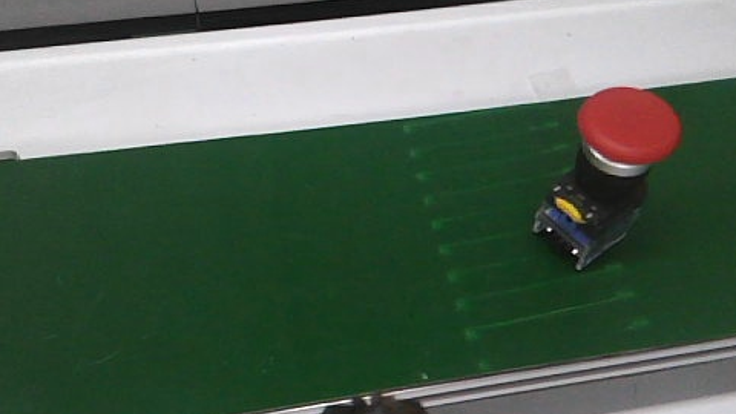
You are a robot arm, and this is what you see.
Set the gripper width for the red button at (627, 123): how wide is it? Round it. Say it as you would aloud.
Four centimetres
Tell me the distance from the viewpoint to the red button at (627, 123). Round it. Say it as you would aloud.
Twenty-nine centimetres
